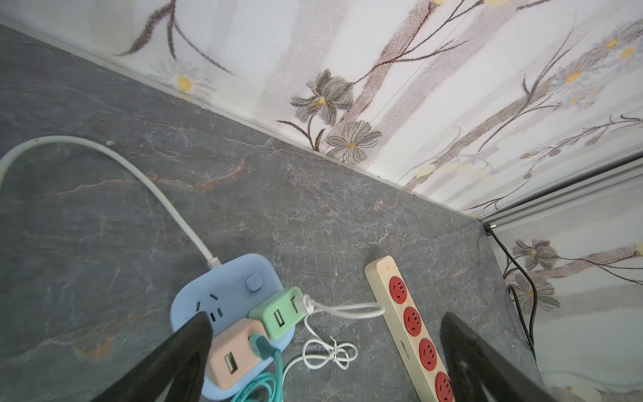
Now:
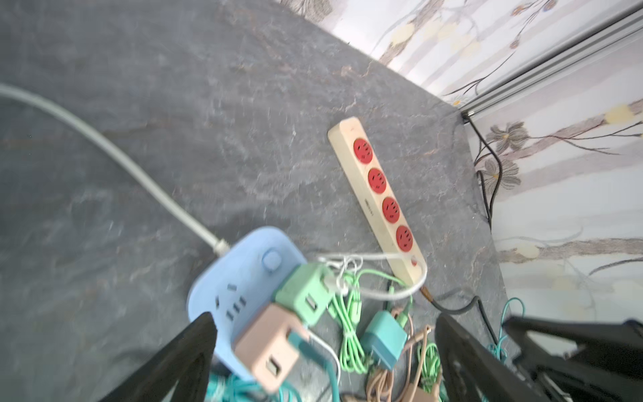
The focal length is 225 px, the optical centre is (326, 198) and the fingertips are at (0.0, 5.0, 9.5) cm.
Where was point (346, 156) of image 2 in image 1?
[382, 295]
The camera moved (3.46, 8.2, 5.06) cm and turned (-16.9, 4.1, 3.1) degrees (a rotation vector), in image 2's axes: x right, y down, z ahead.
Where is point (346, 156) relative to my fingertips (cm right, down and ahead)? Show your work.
Same point in image 1: (382, 295)
Lens distortion: small, but non-square pixels can throw off triangulation
Depth ≈ 31.4 cm
Right of the camera ≈ 2.7 cm
Down from the camera ≈ -5.5 cm
Offset = (right, down, depth) - fingertips = (2.7, -5.5, 31.4) - (0.0, 5.0, 9.5) = (2.7, -10.5, 21.9) cm
Is that point where the fingertips would close? no
